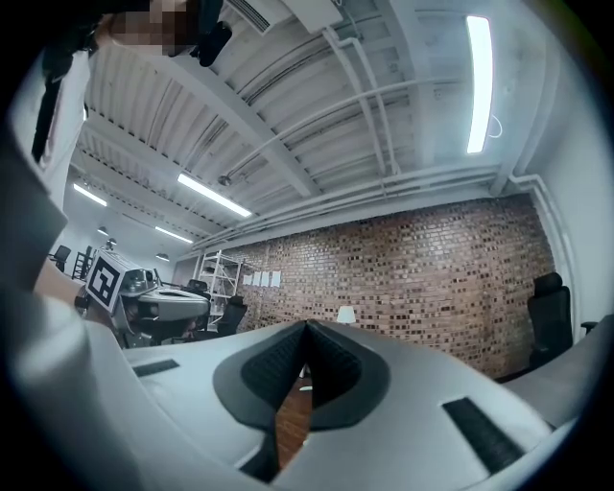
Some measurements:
Measure the straight-line distance from the surface at (x=226, y=199) to the surface at (x=373, y=301). (Unit: metres) Number only. -> 2.31
Give me the range from the camera to the surface at (x=333, y=185). (Unit: metres) Number only. -> 2.18
Say whether the surface at (x=272, y=208) sits closer to the lens than the surface at (x=373, y=301) does. Answer yes or no. -> No.
